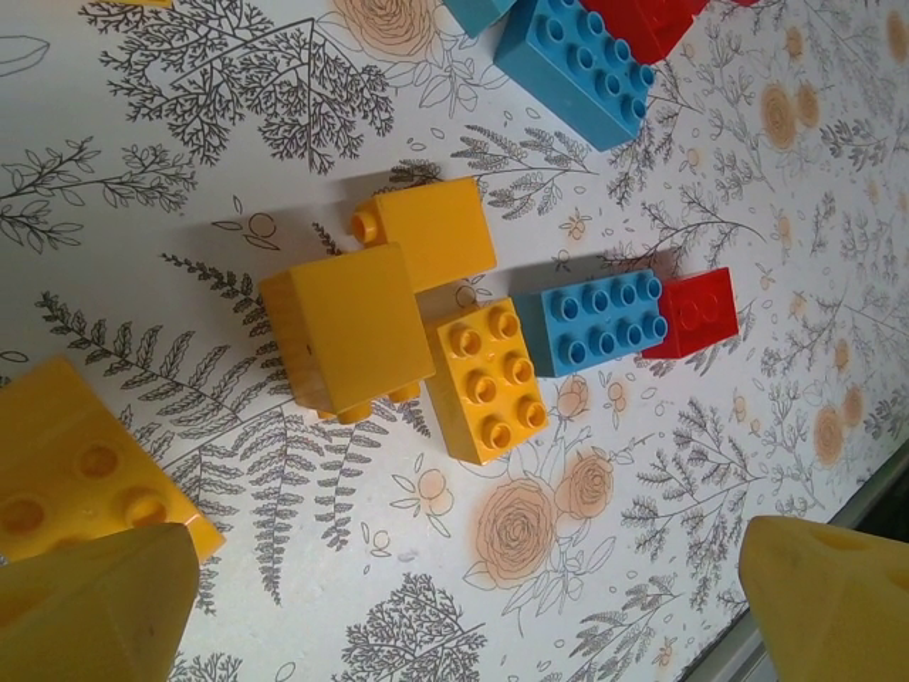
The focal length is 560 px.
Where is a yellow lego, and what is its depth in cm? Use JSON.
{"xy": [436, 220], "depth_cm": 17.5}
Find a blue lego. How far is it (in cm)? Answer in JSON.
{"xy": [557, 50], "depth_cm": 20.4}
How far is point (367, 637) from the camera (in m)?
0.17
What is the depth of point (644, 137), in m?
0.26
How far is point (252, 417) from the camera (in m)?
0.16
